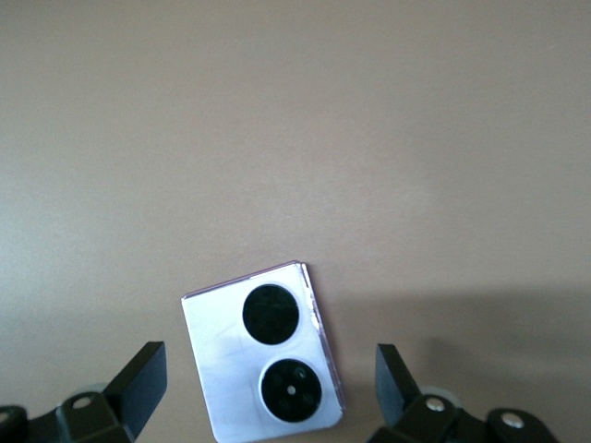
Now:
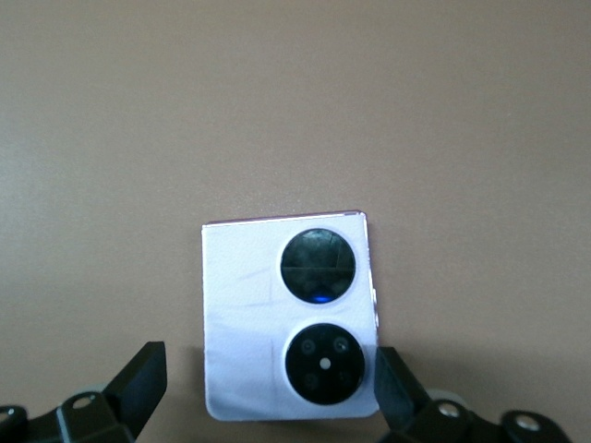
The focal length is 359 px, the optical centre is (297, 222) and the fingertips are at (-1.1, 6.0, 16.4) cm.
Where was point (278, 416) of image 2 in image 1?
[266, 436]
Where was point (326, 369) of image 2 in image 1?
[293, 394]
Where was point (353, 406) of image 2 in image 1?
[319, 419]
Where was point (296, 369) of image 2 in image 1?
[270, 398]
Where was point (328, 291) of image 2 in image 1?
[282, 332]
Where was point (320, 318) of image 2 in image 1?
[281, 355]
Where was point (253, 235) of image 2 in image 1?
[219, 299]
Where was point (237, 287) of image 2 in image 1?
[216, 342]
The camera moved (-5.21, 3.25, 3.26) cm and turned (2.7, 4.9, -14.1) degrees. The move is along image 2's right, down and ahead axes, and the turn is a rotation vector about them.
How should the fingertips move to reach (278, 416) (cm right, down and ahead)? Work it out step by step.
In image 1: (266, 436)
Lens distortion: small
With the camera's turn undone = (266, 436) rotated by (-2.7, -4.9, 14.1) degrees = (178, 445)
Disparity in x = 178 - 278 = -100 px
Pixels from centre = 178 - 297 = -119 px
Depth = (focal length · move right - pixels from centre · move ahead) / disparity = (359 · (-5.21) - (-119) · 3.26) / (-100) = (-1870.39 - (-387.94)) / (-100) = -1482.45 / (-100) = 14.8 cm
Right of the camera = (x - centre x) · depth / focal length = (278 - 297) · 14.8 / 359 = -0.8 cm
Down from the camera = (y - centre y) · depth / focal length = (416 - 222) · 14.8 / 359 = 8.0 cm
From the fingertips = (right, down, depth) - fingertips = (-0.8, 8.0, 14.8) - (-1.1, 6.0, 16.4) = (0.3, 2.0, -1.6) cm
Between the fingers? no
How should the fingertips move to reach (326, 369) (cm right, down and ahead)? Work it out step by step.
In image 1: (293, 394)
Lens distortion: small
With the camera's turn undone = (293, 394) rotated by (-2.7, -4.9, 14.1) degrees = (217, 407)
Disparity in x = 217 - 326 = -109 px
Pixels from centre = 217 - 297 = -80 px
Depth = (focal length · move right - pixels from centre · move ahead) / disparity = (359 · (-5.21) - (-80) · 3.26) / (-109) = (-1870.39 - (-260.8)) / (-109) = -1609.59 / (-109) = 14.8 cm
Right of the camera = (x - centre x) · depth / focal length = (326 - 297) · 14.8 / 359 = 1.2 cm
Down from the camera = (y - centre y) · depth / focal length = (369 - 222) · 14.8 / 359 = 6.1 cm
From the fingertips = (right, down, depth) - fingertips = (1.2, 6.1, 14.8) - (-1.1, 6.0, 16.4) = (2.3, 0.1, -1.6) cm
Between the fingers? maybe
